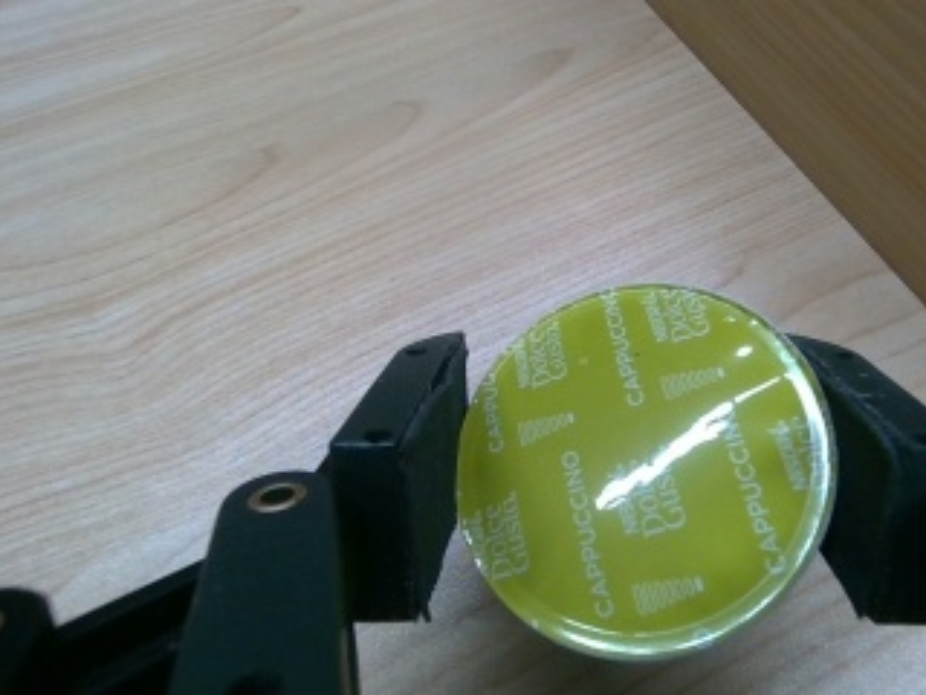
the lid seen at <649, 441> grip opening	4 centimetres
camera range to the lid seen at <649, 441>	7 centimetres
